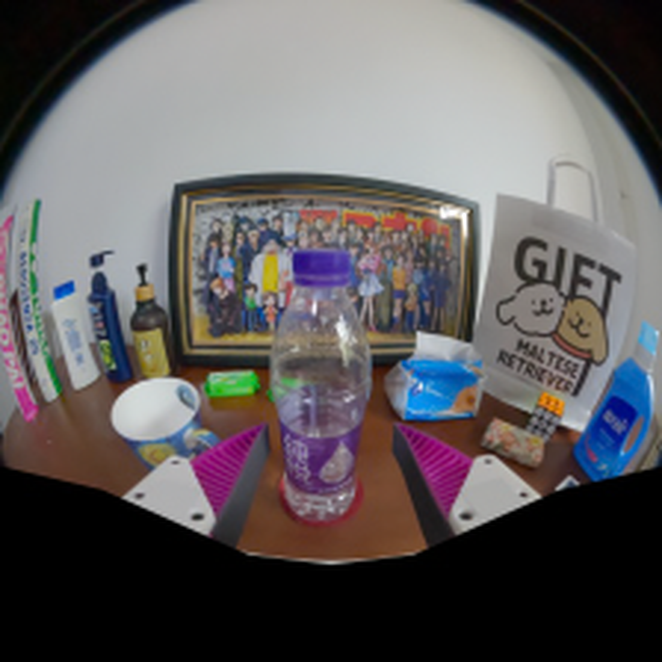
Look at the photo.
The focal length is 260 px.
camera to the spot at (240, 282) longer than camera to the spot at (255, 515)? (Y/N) Y
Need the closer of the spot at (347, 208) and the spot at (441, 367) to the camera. the spot at (441, 367)
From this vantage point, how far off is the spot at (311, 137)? 405 millimetres
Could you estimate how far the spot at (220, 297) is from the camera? 424 millimetres
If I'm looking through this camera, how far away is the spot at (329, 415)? 136 millimetres
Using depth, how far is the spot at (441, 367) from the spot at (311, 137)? 479 millimetres
